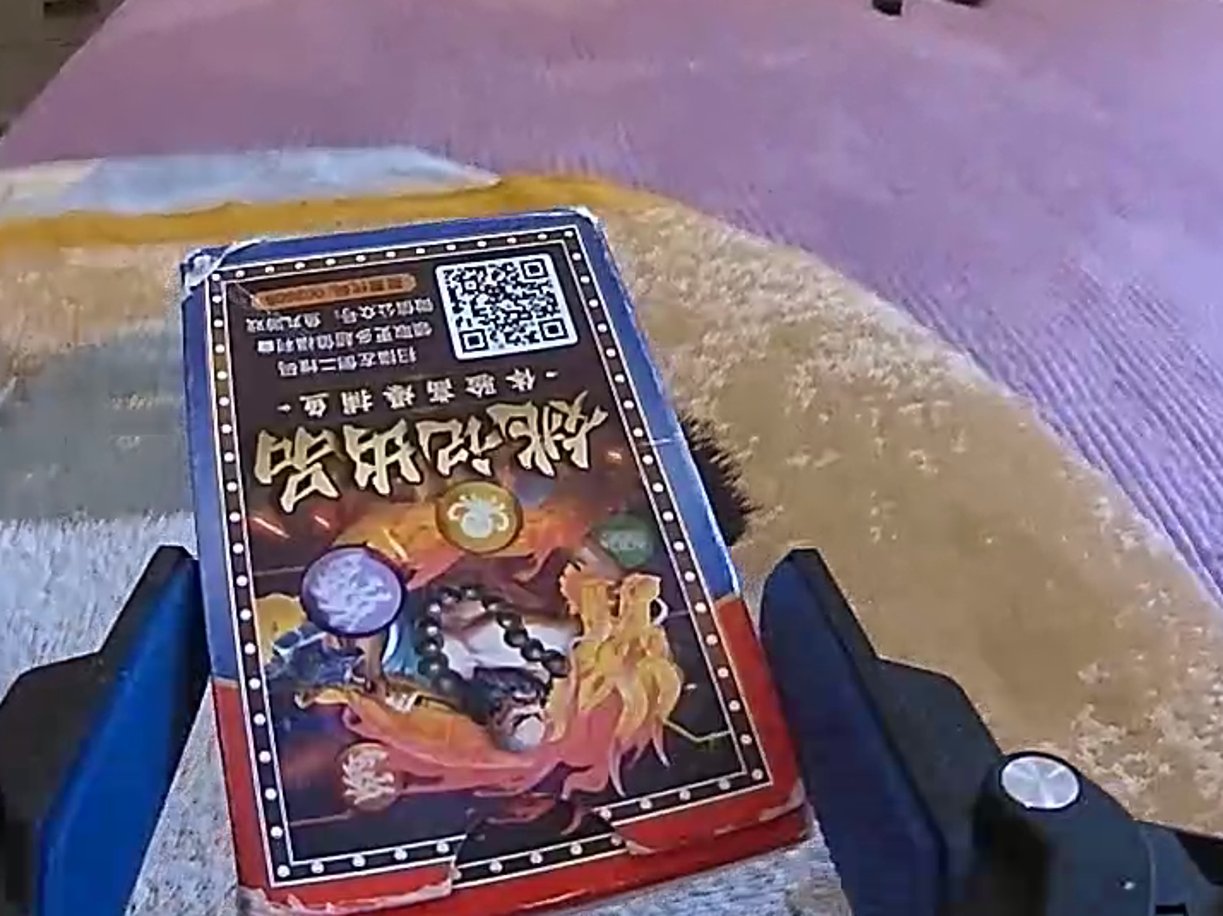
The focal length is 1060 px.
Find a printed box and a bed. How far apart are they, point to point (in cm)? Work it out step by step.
Printed box: at (483, 559), depth ≈ 11.3 cm
Bed: at (1100, 199), depth ≈ 77.5 cm
Gap across the image ≈ 51.9 cm
Depth gap = 77.5 - 11.3 = 66.2 cm
Distance = sqrt(gap across the image^2 + depth gap^2) = sqrt(51.9^2 + 66.2^2) = 84.1 cm
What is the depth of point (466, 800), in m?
0.095
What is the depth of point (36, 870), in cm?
6.7
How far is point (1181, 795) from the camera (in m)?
0.147
